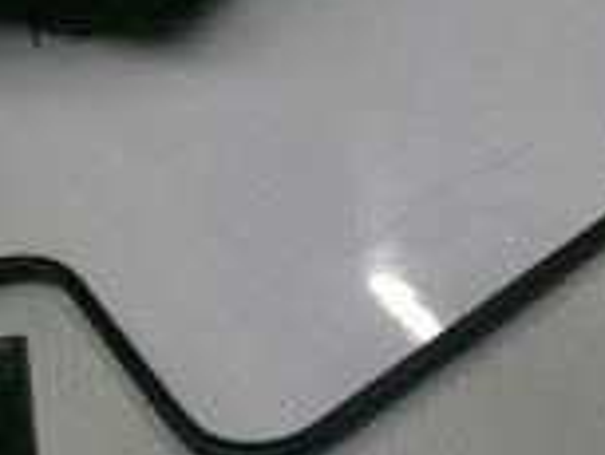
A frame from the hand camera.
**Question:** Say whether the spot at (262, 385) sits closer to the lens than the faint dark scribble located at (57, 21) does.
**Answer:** Yes.

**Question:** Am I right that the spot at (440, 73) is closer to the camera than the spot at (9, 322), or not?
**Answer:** No.

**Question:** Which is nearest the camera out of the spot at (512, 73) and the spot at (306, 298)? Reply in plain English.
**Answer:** The spot at (306, 298), by the look of it.

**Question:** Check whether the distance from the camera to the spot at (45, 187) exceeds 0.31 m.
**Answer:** No.

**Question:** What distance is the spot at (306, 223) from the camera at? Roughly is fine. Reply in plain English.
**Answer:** Approximately 0.19 m.

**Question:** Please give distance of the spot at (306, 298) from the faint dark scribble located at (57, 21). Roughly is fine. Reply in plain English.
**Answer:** My estimate is 0.14 m.

